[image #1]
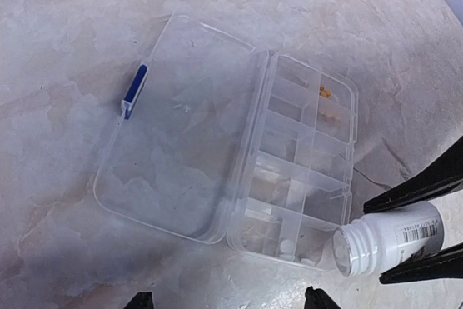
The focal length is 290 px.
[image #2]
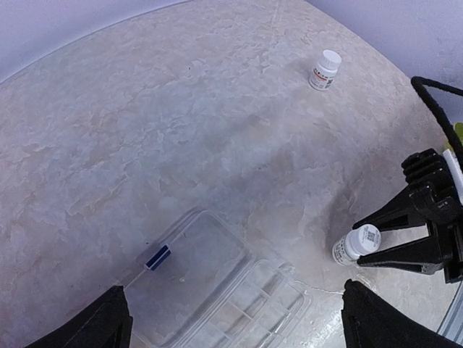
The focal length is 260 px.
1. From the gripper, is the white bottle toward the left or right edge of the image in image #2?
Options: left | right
right
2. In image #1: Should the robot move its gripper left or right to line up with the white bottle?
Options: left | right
right
